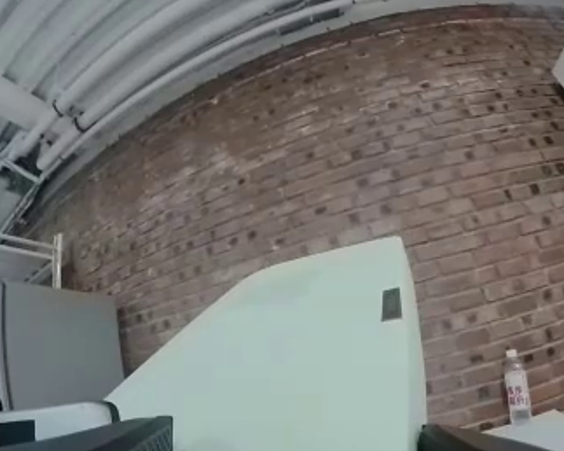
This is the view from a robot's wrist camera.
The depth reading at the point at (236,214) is 105.0 cm.
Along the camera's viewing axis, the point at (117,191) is 140.1 cm out.
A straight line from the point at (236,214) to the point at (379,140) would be 60.2 cm long.
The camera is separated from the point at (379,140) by 95.6 cm.
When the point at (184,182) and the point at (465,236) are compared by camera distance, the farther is the point at (184,182).
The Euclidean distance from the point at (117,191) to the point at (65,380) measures 102.1 cm.
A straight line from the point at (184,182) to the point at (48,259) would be 103.2 cm long.
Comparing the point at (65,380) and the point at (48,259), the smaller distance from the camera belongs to the point at (65,380).
